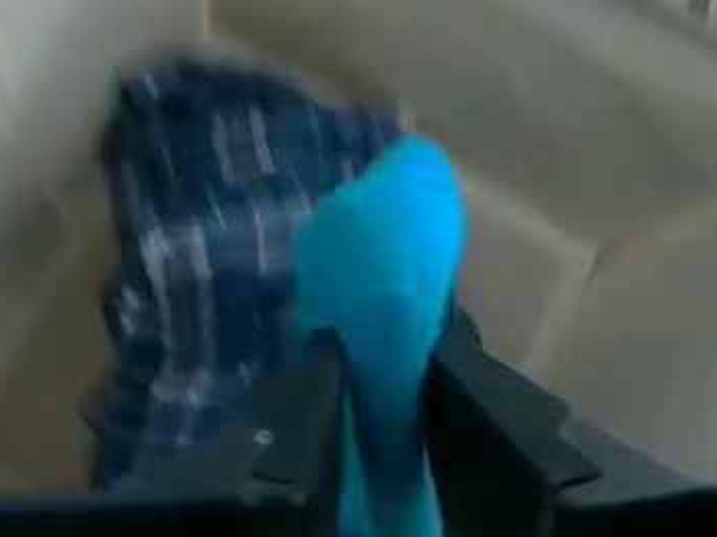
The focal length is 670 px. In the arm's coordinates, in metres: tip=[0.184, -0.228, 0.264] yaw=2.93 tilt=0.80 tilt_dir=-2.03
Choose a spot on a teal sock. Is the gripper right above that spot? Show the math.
Teal sock: pixel (381, 385)
Going straight down, the gripper lands at: (396, 354)
Error right in the image ≈ -0.006 m
Error up in the image ≈ -0.006 m
Image right, in the arm's axes = (cos(yaw), sin(yaw)) = (cos(2.93), sin(2.93)) = (-0.978, 0.210)
Image up, in the arm's axes = (-sin(yaw), cos(yaw)) = (-0.210, -0.978)
Move = error right × image right + error up × image up = -0.006 × (-0.978, 0.210) + (-0.006) × (-0.210, -0.978) = (0.007, 0.005) m
Target = tip + move = (0.184, -0.228) + (0.007, 0.005) = (0.191, -0.223) m
Distance to move = √(0.007² + 0.005²) = 0.009 m
Lined up (within 0.02 m)? 0.009 < 0.02, so yes
